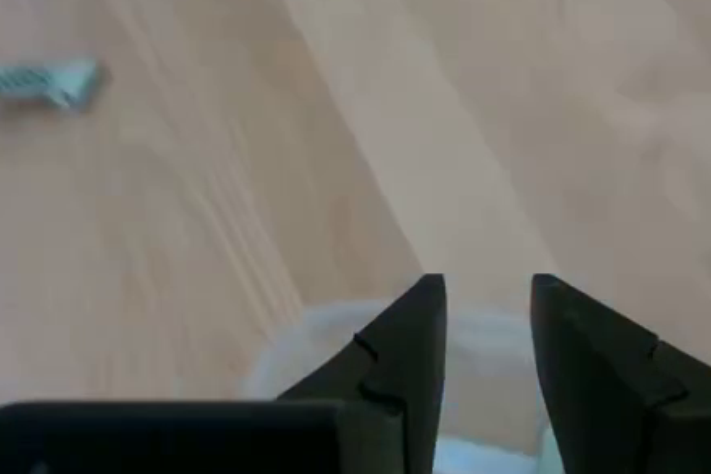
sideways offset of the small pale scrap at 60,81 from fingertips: 7.0 inches left
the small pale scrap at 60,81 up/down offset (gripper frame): 1.0 inches up
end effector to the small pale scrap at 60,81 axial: 5.6 inches
